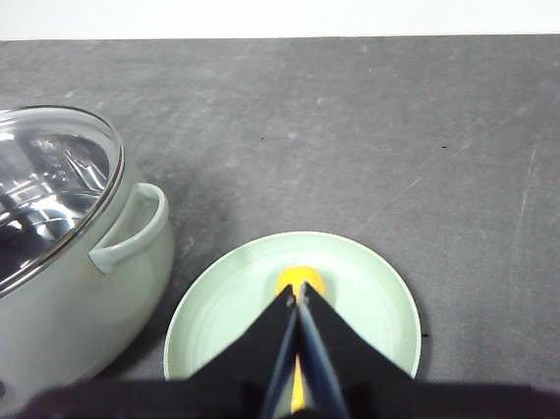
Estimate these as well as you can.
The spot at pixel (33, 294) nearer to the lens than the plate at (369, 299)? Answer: yes
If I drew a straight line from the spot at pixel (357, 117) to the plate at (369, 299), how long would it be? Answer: The actual distance between the spot at pixel (357, 117) and the plate at (369, 299) is close to 28.2 centimetres.
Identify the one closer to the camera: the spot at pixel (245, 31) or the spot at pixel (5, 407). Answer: Of the two, the spot at pixel (245, 31) and the spot at pixel (5, 407), the one nearest the camera is the spot at pixel (5, 407).
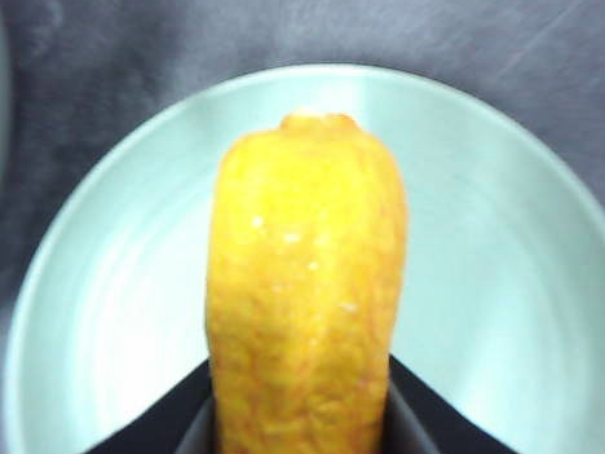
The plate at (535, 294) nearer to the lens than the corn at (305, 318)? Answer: no
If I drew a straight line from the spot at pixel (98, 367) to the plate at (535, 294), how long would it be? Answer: The actual distance between the spot at pixel (98, 367) and the plate at (535, 294) is close to 15.3 centimetres.
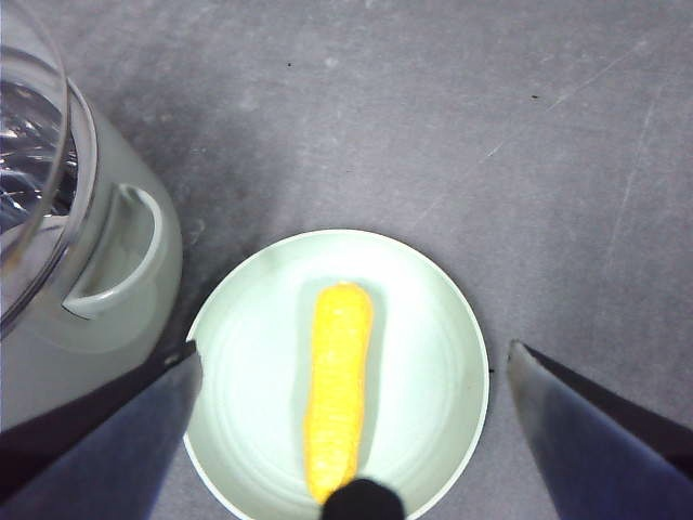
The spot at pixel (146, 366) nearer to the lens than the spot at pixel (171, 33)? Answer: yes
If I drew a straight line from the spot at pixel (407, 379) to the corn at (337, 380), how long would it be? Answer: The actual distance between the spot at pixel (407, 379) and the corn at (337, 380) is close to 5.6 centimetres.
